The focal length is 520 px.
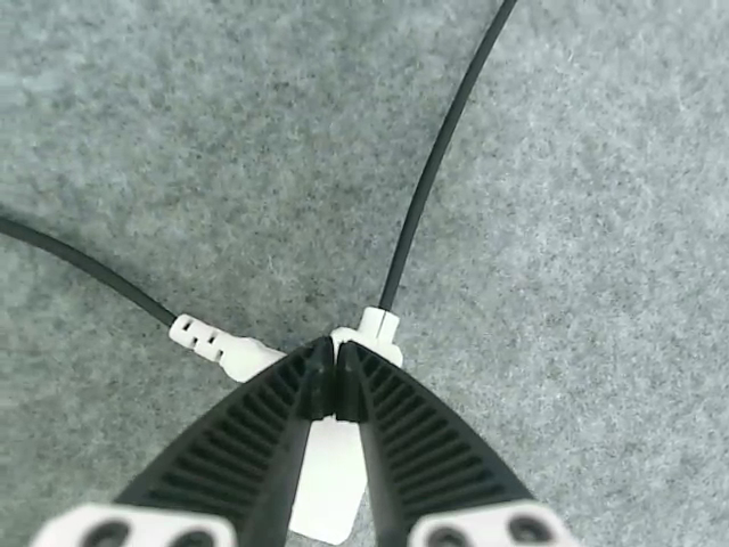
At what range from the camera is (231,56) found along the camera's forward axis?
0.14m

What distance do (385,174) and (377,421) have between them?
7.3 centimetres

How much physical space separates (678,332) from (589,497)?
2.37 inches

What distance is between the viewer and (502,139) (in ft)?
0.50

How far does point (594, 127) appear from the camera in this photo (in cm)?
15.9

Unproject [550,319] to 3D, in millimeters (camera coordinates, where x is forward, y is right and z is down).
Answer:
(159, 59, 16)

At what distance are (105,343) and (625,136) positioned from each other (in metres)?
0.16

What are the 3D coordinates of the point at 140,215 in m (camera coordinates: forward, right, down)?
(0.135, -0.057, -0.014)

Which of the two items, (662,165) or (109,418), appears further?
(662,165)

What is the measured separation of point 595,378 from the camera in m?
0.16

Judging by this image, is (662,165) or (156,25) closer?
(156,25)

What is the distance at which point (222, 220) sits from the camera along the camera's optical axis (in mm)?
139

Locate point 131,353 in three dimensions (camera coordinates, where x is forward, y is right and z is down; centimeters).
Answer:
(13.6, -5.9, 2.2)

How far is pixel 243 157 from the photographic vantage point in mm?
139

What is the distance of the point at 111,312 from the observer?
13.4cm

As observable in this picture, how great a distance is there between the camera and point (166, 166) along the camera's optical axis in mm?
136

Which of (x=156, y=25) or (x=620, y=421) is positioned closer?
(x=156, y=25)

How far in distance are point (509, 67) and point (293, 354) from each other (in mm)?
105

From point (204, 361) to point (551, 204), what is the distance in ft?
0.36

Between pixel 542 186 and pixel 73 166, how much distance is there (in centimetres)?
13.0

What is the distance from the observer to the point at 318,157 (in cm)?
14.3
